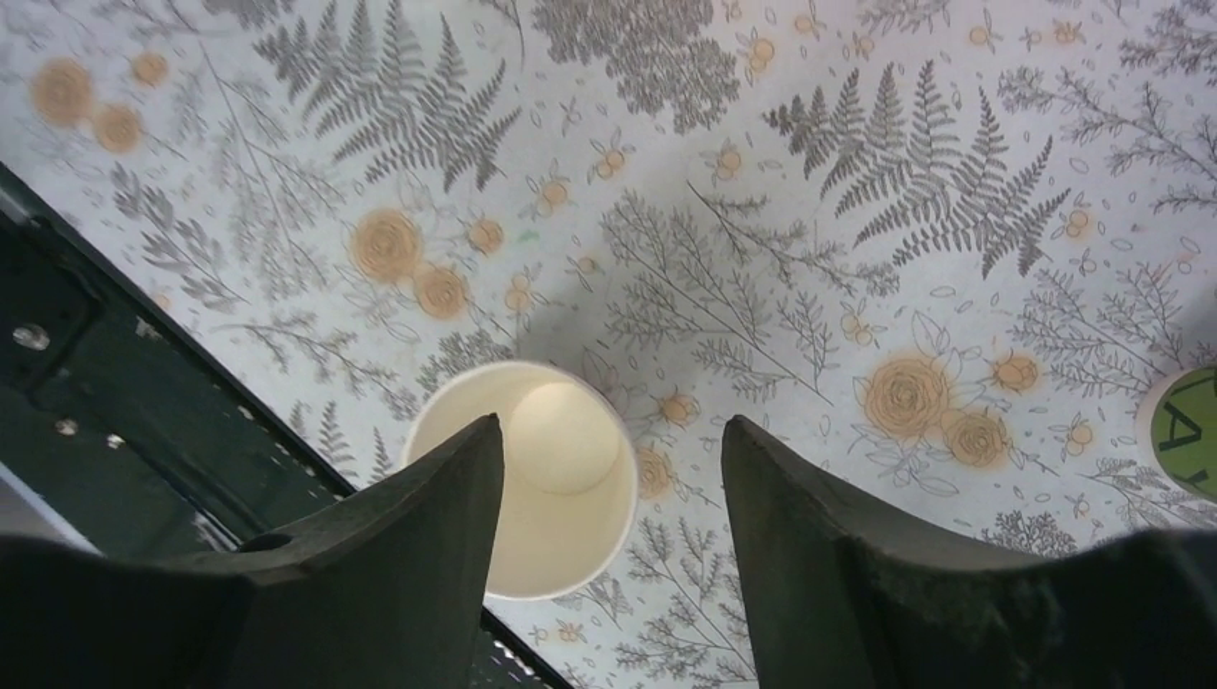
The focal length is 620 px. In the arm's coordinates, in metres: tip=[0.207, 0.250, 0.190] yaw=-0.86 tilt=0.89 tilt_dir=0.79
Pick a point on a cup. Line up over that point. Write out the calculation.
Cup: at (569, 508)
Going straight down, the gripper lands at: (649, 389)
Gap right in the image ≈ -0.039 m
Gap up in the image ≈ -0.058 m
Image right, in the arm's axes = (cos(yaw), sin(yaw)) = (cos(-0.86), sin(-0.86)) = (0.652, -0.758)
Image up, in the arm's axes = (-sin(yaw), cos(yaw)) = (0.758, 0.652)
Move = gap right × image right + gap up × image up = -0.039 × (0.652, -0.758) + (-0.058) × (0.758, 0.652) = (-0.069, -0.008) m
Goal = tip + move = (0.207, 0.250) + (-0.069, -0.008) = (0.138, 0.242) m
Distance to move = √((-0.069)² + (-0.008)²) = 0.069 m
Lined up before the move (within 0.02 m)? 0.069 ≥ 0.02, so no
